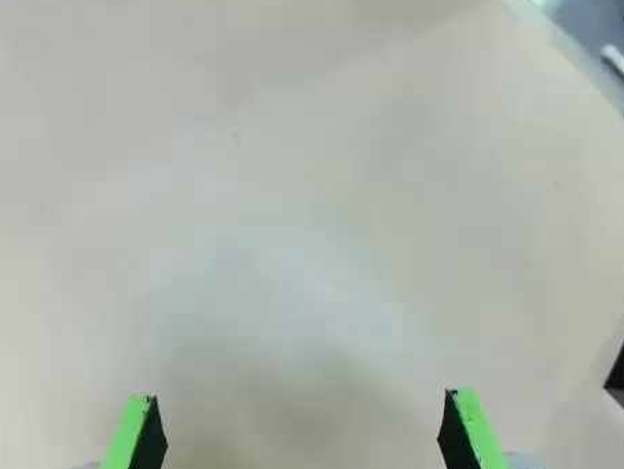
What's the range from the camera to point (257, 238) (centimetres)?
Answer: Approximately 25.3cm.
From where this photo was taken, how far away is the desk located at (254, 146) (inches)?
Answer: Roughly 10.3in.
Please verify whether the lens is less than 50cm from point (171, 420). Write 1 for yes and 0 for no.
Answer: 1
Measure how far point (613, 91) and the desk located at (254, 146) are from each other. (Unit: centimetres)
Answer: They're about 144.8cm apart.
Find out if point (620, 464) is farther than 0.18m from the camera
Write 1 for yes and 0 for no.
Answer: 1
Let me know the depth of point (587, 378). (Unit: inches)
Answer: Roughly 11.0in.
